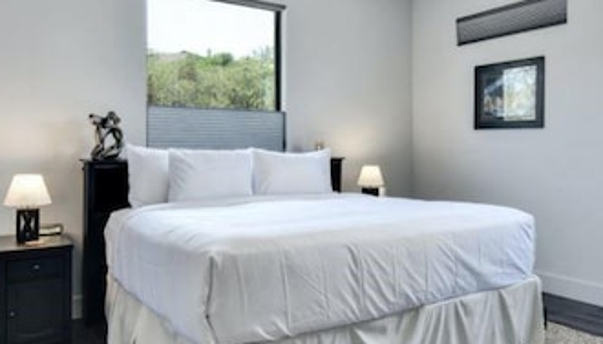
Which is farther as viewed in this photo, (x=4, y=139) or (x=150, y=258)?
(x=4, y=139)

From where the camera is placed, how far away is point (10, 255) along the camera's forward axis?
121 inches

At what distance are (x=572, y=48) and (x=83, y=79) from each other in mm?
3609

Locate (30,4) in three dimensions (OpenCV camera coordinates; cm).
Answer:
(-175, -110, 370)

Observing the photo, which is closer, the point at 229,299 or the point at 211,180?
the point at 229,299

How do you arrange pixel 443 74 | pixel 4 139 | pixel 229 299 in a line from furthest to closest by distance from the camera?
pixel 443 74 → pixel 4 139 → pixel 229 299

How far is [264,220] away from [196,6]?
7.87 ft

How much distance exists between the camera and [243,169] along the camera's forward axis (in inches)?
152

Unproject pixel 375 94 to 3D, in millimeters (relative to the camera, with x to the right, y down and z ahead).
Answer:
(755, -780, 5303)

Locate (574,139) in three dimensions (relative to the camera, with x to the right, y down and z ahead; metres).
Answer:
(2.12, -0.25, 3.95)

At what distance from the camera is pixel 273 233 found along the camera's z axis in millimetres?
2251

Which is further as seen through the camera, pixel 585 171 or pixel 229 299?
pixel 585 171

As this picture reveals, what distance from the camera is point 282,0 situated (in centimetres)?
470

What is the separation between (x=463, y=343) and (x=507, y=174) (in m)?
2.29

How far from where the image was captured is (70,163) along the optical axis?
384 centimetres

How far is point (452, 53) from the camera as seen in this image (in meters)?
5.04

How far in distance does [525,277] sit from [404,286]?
927mm

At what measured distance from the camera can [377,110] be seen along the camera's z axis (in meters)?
5.32

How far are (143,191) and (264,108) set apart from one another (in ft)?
4.94

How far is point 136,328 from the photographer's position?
281cm

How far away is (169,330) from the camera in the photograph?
242cm

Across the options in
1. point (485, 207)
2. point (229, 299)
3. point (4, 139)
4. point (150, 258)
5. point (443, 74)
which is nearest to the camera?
point (229, 299)

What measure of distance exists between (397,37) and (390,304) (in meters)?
3.74
